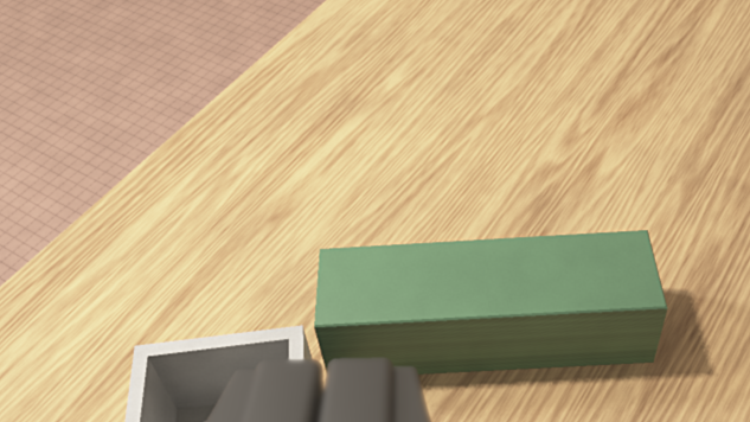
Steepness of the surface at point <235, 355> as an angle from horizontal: 90°
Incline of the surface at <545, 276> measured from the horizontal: 0°
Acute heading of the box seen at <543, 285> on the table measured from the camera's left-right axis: 1°
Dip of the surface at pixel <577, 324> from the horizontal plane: 90°
